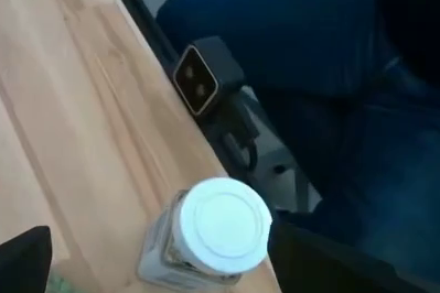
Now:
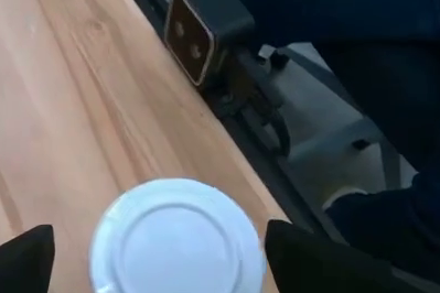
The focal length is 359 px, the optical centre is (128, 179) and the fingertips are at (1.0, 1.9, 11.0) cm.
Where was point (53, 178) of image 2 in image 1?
[84, 174]
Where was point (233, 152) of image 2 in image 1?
[217, 166]
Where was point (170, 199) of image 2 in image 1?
[224, 190]
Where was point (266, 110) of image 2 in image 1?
[245, 139]
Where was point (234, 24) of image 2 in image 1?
[231, 76]
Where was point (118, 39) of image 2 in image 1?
[134, 69]
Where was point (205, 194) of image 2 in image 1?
[244, 189]
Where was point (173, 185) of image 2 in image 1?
[223, 182]
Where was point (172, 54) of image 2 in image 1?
[177, 88]
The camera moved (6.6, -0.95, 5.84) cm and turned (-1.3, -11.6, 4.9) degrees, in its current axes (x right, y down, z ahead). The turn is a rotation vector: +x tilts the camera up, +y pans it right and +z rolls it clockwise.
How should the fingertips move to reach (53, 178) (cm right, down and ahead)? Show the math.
In image 1: (84, 174)
Lens distortion: small
Corrected for the turn = (84, 174) rotated by (1.3, 11.6, -4.9) degrees = (156, 167)
Shift in x = 156 - 53 = 103 px
Pixels from centre = 156 - 128 = 28 px
Depth = (focal length × move right - pixels from centre × move ahead) / shift = (359 × 6.6 - 28 × 5.84) / 103 = (2369.4 - 163.52) / 103 = 2205.88 / 103 = 21.4 cm
Right of the camera = (x - centre x) × depth / focal length = (53 - 128) × 21.4 / 359 = -4.5 cm
Down from the camera = (y - centre y) × depth / focal length = (178 - 179) × 21.4 / 359 = -0.1 cm
From the fingertips = (right, down, depth) - fingertips = (-4.5, -0.1, 21.4) - (1.0, 1.9, 11.0) = (-5.5, -2.0, 10.4) cm
Between the fingers? no
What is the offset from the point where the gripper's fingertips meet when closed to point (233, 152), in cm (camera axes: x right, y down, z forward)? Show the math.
In image 1: (217, 166)
Lens distortion: small
Corrected for the turn = (217, 166) rotated by (1.3, 11.6, -4.9) degrees = (298, 145)
Shift in x = 298 - 233 = 65 px
Pixels from centre = 298 - 128 = 170 px
Depth = (focal length × move right - pixels from centre × move ahead) / shift = (359 × 6.6 - 170 × 5.84) / 65 = (2369.4 - 992.8) / 65 = 1376.6 / 65 = 21.2 cm
Right of the camera = (x - centre x) × depth / focal length = (233 - 128) × 21.2 / 359 = 6.2 cm
Down from the camera = (y - centre y) × depth / focal length = (152 - 179) × 21.2 / 359 = -1.6 cm
From the fingertips = (right, down, depth) - fingertips = (6.2, -1.6, 21.2) - (1.0, 1.9, 11.0) = (5.2, -3.5, 10.2) cm
Between the fingers? no
